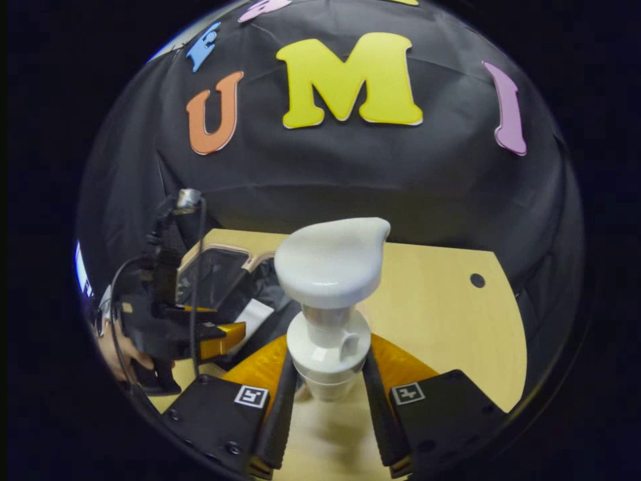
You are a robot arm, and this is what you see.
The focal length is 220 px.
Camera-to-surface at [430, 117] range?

0.427 m.

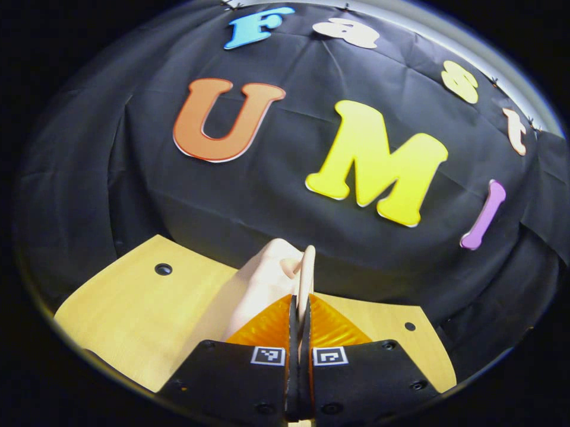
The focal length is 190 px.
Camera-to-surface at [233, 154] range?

0.441 m.

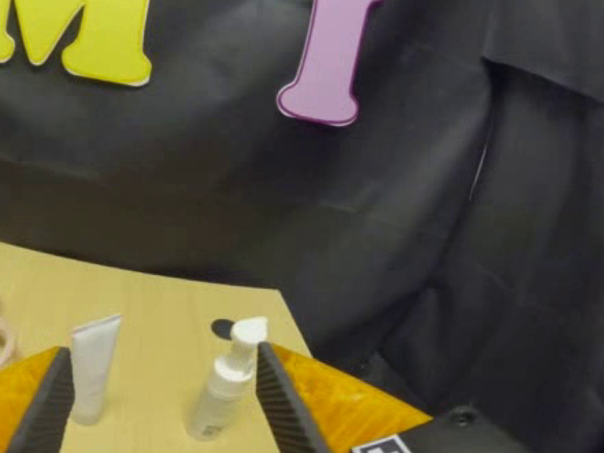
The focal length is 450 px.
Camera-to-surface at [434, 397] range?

1.014 m.

